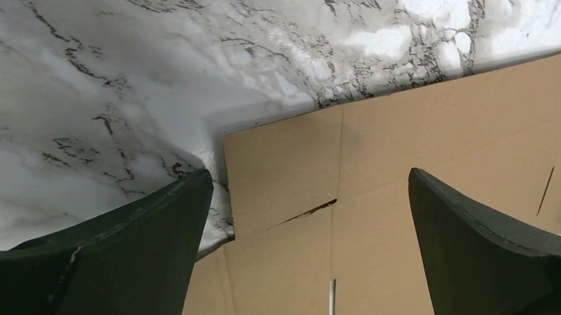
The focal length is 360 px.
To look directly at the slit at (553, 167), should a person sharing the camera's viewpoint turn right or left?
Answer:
Right
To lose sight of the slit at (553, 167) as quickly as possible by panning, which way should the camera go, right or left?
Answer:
Left
